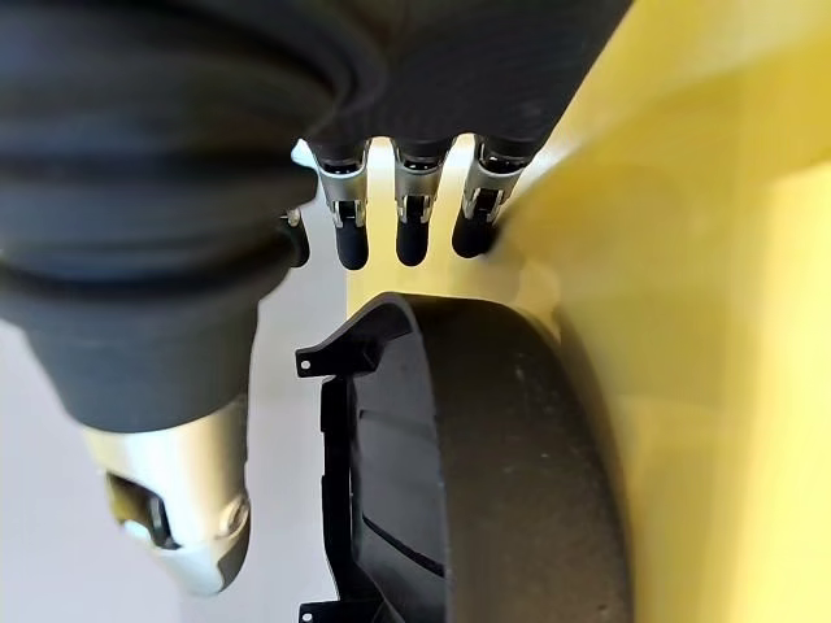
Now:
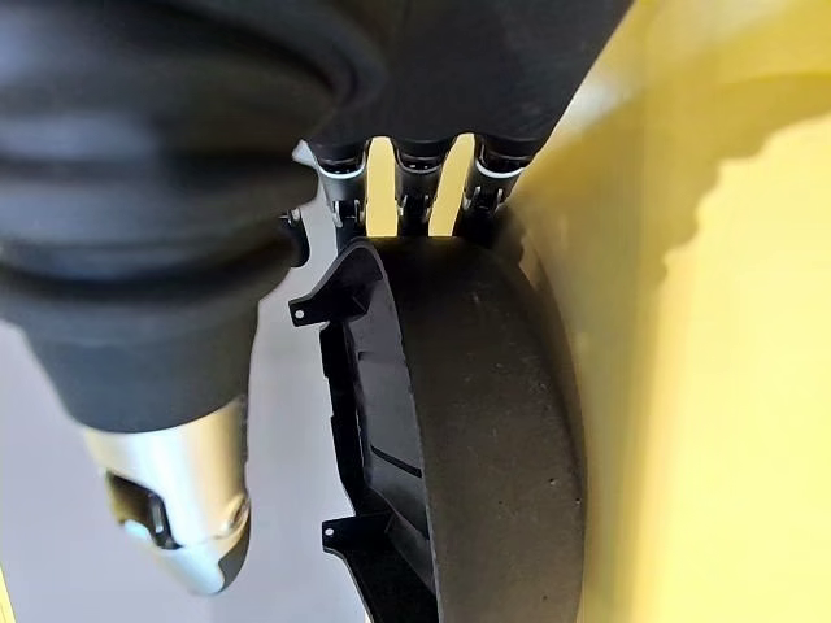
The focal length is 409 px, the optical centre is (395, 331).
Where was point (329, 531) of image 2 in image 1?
[307, 616]
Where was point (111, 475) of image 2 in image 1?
on the gripper
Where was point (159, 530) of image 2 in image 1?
on the gripper
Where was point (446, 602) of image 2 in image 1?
out of view
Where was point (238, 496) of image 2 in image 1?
on the gripper
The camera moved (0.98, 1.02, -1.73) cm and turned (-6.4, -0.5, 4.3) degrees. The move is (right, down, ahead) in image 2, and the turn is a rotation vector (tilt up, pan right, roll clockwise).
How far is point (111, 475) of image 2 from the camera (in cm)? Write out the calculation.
Match in image 1: it moves with the camera, so can't triangulate
Depth by eye: about 7.0 cm
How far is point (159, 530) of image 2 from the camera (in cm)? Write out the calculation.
Match in image 1: it moves with the camera, so can't triangulate
Depth by eye: about 7.4 cm
